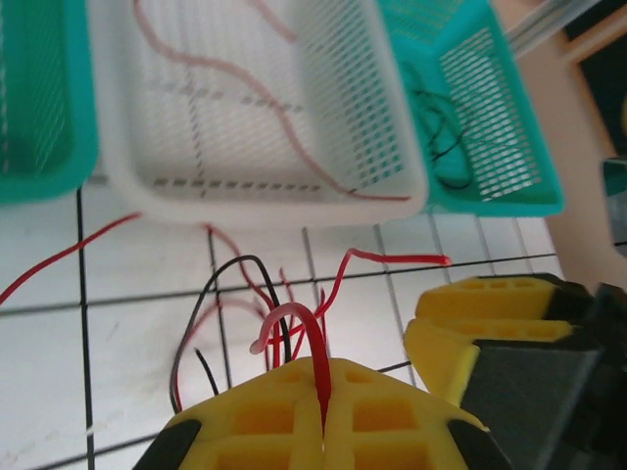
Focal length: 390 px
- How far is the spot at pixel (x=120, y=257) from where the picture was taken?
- approx. 30 centimetres
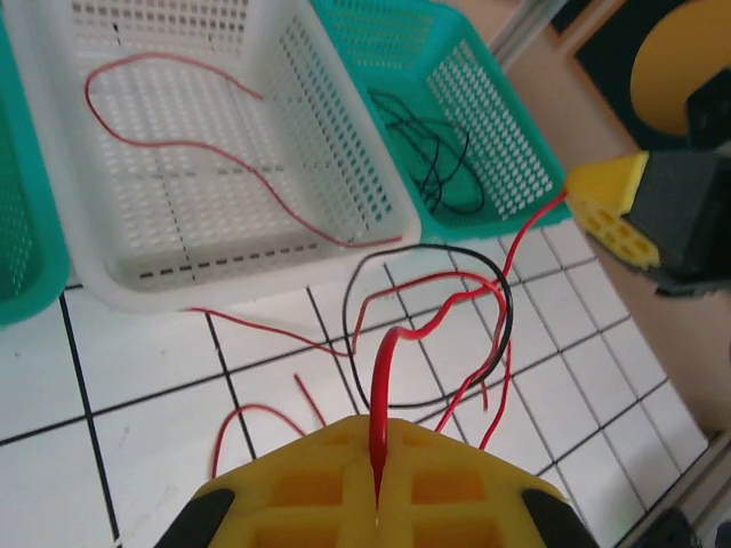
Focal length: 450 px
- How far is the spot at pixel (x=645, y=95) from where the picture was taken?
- approx. 68 centimetres
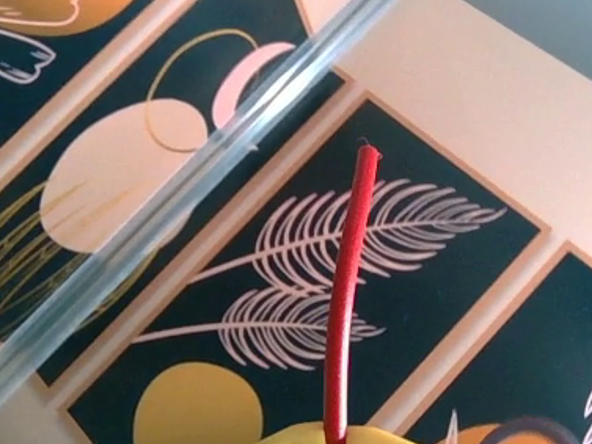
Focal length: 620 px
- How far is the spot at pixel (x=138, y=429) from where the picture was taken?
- approx. 83 centimetres
